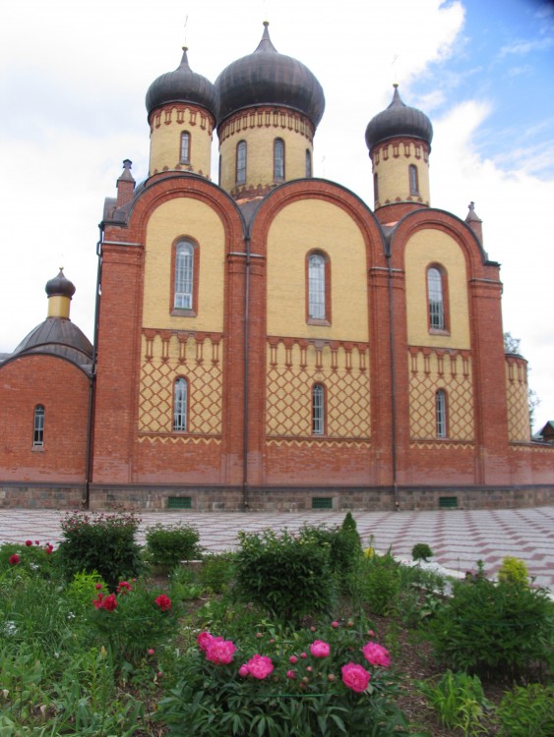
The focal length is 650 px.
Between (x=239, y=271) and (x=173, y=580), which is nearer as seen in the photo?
(x=173, y=580)

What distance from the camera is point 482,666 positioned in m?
4.09

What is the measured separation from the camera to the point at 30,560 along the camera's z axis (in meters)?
6.56

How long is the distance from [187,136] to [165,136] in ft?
2.33

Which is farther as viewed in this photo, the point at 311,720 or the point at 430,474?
the point at 430,474

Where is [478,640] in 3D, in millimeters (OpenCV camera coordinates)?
(1243, 1677, 3988)

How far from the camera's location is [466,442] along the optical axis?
20328 millimetres

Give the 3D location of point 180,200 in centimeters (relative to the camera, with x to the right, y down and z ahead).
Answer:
(-287, -500, 1927)

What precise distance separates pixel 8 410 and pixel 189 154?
394 inches

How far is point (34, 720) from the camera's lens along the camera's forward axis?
125 inches

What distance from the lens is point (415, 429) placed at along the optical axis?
19.8m

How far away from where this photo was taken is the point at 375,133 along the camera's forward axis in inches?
954

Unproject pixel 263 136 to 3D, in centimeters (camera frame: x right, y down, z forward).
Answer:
(-49, -831, 2309)

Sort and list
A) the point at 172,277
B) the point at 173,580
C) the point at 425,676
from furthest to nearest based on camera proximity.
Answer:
the point at 172,277, the point at 173,580, the point at 425,676

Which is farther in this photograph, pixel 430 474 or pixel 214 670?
pixel 430 474

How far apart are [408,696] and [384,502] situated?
15625mm

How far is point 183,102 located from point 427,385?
1228 cm

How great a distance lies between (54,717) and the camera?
3.22 meters

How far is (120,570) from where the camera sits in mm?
6148

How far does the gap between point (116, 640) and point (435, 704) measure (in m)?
1.89

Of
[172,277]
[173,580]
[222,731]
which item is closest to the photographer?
[222,731]

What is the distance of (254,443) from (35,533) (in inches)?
314

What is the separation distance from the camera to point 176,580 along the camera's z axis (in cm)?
641
